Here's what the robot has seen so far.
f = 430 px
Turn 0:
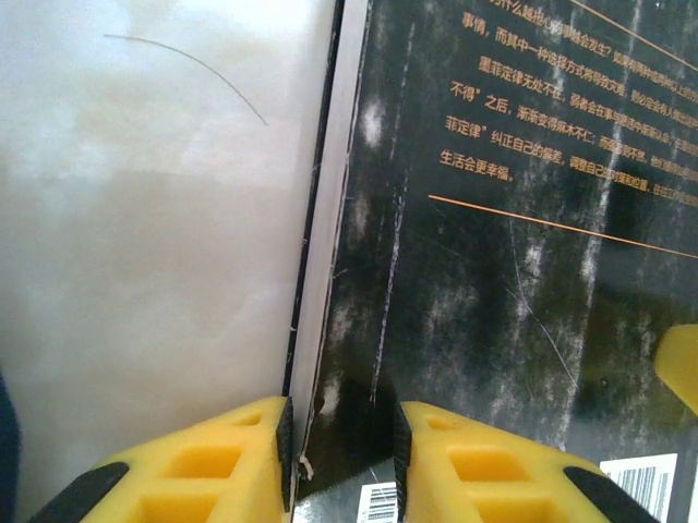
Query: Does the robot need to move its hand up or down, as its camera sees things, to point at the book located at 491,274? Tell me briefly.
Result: Up in the wrist-cam view.
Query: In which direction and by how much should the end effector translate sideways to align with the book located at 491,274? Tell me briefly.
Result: From here, 0.034 m to the right.
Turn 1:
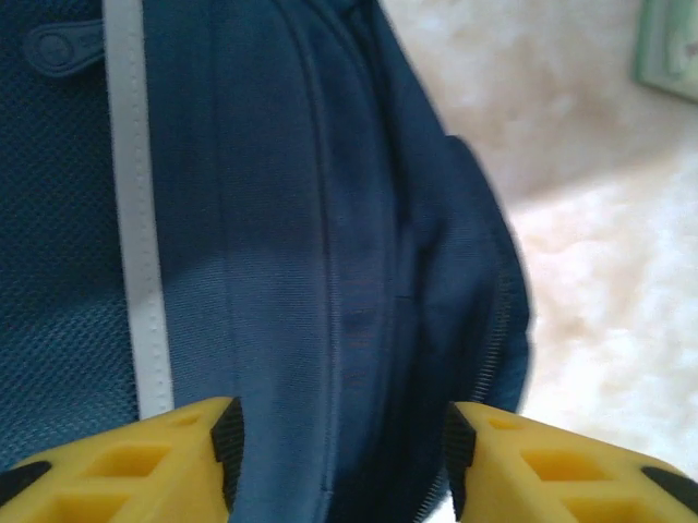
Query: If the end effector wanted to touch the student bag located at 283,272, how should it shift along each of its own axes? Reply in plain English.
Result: 0.022 m to the left, 0.002 m up and 0.068 m forward in the gripper frame.
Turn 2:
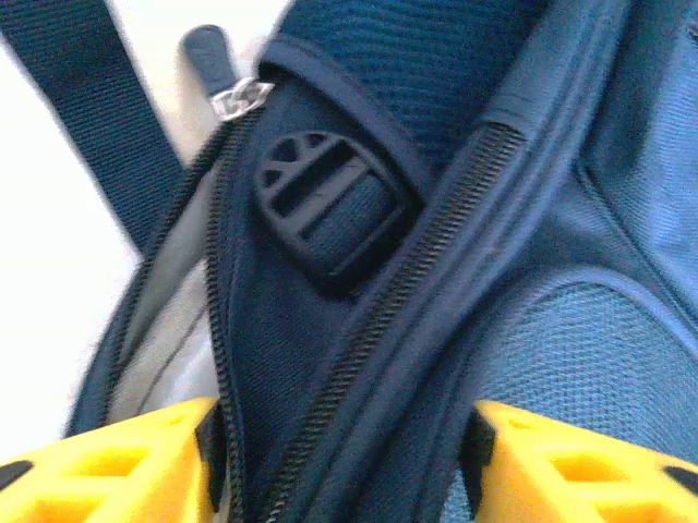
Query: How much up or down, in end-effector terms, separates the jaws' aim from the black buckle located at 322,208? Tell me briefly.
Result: Target offset 0.040 m up.
